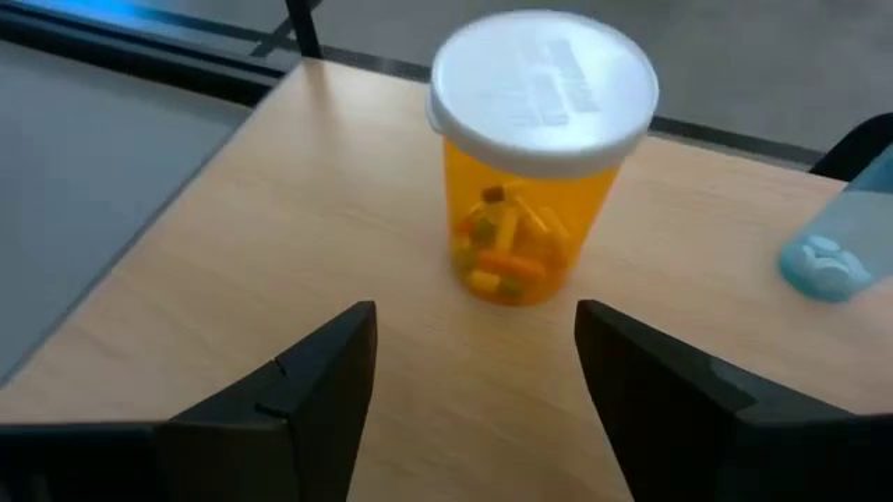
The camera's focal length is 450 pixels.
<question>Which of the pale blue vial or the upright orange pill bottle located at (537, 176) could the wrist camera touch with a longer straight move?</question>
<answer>the pale blue vial</answer>
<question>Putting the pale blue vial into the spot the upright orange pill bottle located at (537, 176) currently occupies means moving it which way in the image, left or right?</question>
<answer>left</answer>
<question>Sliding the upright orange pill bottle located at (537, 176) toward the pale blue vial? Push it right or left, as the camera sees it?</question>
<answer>right</answer>
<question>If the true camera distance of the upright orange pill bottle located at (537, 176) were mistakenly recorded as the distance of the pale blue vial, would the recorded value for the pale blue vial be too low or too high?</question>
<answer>too low</answer>
